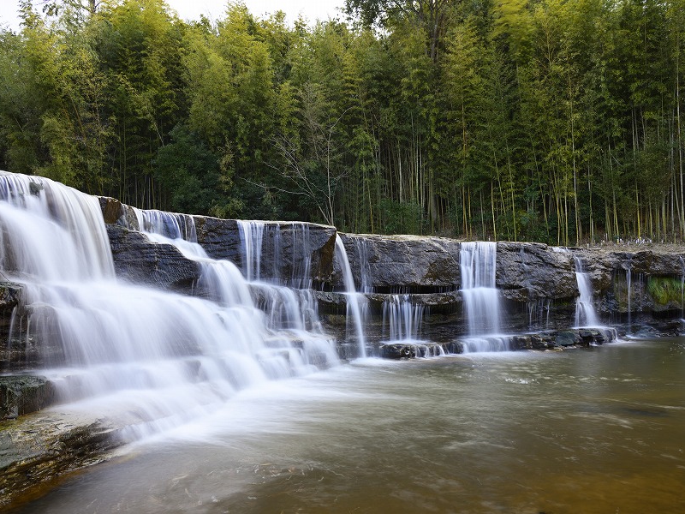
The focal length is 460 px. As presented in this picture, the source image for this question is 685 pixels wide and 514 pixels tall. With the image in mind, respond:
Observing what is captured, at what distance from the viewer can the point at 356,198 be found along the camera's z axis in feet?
59.1

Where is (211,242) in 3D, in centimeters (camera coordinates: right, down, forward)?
(-272, -31, 948)

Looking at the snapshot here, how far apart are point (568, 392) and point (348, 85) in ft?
45.9

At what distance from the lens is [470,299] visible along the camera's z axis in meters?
10.9

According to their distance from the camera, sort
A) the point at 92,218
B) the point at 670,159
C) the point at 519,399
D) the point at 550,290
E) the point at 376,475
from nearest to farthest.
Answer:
the point at 376,475 < the point at 519,399 < the point at 92,218 < the point at 550,290 < the point at 670,159

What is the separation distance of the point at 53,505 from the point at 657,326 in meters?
13.8

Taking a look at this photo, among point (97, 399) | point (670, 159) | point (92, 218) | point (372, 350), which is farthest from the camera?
point (670, 159)

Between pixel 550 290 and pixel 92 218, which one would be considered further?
pixel 550 290

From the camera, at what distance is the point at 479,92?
16316mm

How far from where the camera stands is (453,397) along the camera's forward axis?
6.10 m

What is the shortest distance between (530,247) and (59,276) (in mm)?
10105

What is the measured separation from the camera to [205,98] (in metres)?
17.9

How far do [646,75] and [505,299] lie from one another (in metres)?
9.24

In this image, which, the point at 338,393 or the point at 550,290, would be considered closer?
the point at 338,393

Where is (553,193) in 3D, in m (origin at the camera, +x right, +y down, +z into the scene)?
(7.34, -2.22, 16.38)

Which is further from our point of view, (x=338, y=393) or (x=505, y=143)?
(x=505, y=143)

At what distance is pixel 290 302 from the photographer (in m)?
9.14

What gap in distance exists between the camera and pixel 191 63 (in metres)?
17.6

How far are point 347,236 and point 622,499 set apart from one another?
25.5 ft

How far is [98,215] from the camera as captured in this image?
7624 millimetres

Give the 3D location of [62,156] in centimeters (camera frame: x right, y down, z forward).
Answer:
(-1013, -364, 1647)

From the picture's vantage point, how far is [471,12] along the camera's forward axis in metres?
18.9

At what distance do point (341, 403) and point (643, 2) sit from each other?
15420mm
